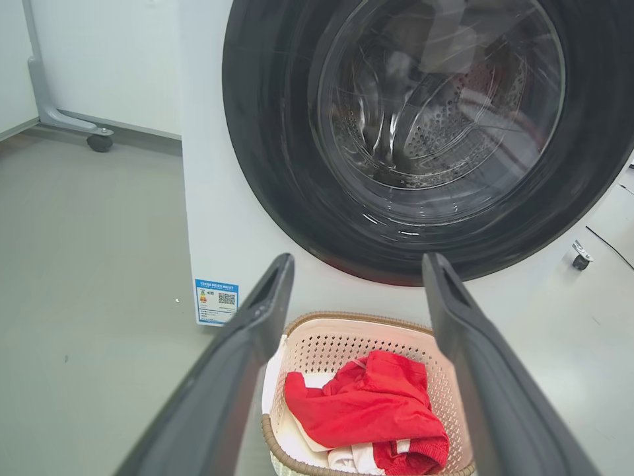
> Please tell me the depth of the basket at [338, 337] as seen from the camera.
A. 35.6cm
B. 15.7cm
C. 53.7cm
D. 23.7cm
C.
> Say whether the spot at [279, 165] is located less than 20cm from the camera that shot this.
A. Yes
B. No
B.
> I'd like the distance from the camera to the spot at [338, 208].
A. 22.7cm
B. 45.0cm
B.
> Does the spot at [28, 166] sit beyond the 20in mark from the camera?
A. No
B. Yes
B.
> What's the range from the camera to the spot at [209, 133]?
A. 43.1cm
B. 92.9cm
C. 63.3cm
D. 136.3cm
A.
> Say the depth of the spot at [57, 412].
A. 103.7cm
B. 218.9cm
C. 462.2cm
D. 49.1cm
D.
